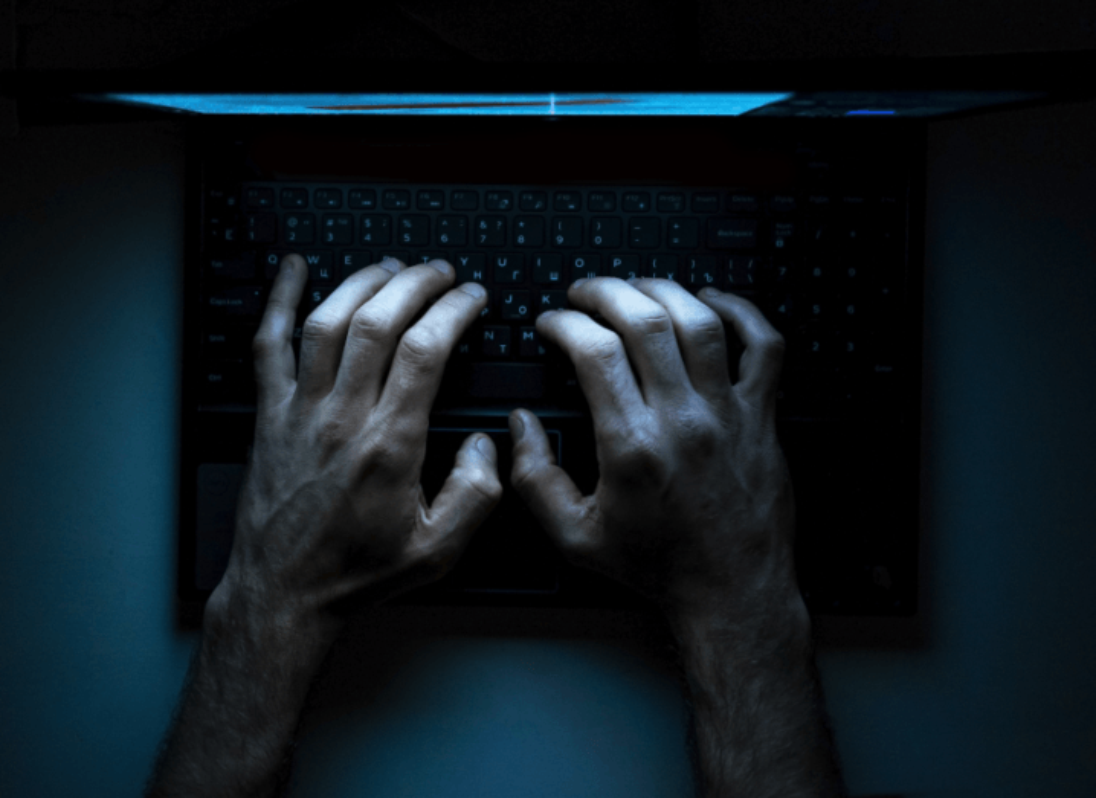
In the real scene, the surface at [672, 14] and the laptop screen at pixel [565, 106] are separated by 3.1 in, point to point.
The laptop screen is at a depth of 14.2 in.
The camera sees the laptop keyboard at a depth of 14.6 in.
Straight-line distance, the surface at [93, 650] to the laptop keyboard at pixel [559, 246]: 10.9 in.
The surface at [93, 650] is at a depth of 15.2 in.
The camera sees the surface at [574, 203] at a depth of 14.6 in.
